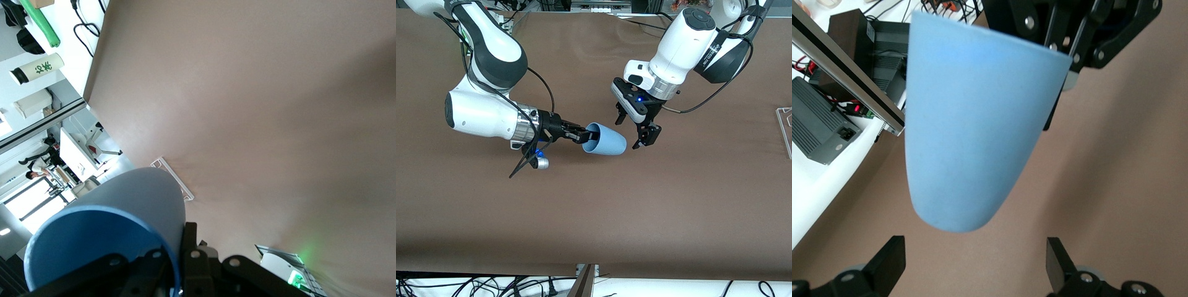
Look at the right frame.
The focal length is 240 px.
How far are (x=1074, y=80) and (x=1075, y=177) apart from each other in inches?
13.79

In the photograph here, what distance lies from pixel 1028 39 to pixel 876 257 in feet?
0.47

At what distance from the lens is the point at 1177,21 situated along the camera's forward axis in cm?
58.2

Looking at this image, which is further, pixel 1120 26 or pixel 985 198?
pixel 1120 26

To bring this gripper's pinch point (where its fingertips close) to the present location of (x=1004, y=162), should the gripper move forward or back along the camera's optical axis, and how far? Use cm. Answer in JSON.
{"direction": "back", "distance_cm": 3.0}

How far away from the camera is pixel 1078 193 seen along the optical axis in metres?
0.47

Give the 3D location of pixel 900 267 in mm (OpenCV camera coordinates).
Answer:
(-55, 71, 144)

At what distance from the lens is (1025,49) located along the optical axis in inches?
4.09

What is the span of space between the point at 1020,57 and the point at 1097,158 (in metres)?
0.44

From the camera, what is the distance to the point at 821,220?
0.53 meters

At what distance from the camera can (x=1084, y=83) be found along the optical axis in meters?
0.56

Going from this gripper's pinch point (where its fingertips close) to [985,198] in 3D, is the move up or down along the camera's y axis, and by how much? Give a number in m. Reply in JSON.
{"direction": "up", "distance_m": 0.034}

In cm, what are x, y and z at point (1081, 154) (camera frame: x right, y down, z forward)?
(18.5, 0.7, 49.6)

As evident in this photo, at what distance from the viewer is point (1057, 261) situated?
119 mm

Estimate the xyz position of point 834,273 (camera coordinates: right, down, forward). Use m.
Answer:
(-0.320, 0.248, 0.482)

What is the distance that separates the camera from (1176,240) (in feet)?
1.35

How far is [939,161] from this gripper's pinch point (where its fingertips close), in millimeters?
67

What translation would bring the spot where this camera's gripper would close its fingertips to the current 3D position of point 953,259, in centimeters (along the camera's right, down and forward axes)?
(-6.4, 14.5, 29.4)

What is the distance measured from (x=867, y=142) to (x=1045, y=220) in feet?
1.51

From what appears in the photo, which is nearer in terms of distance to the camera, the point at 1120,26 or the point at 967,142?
the point at 967,142

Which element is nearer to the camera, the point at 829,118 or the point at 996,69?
the point at 996,69

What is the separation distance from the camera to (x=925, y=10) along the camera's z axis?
29.04 inches

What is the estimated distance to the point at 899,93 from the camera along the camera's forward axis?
0.63 m

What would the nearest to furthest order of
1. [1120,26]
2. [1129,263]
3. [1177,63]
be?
[1120,26] → [1129,263] → [1177,63]

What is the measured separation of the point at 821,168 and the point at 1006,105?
638 mm

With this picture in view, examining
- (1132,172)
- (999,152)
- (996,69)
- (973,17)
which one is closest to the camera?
(996,69)

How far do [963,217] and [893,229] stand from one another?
0.41m
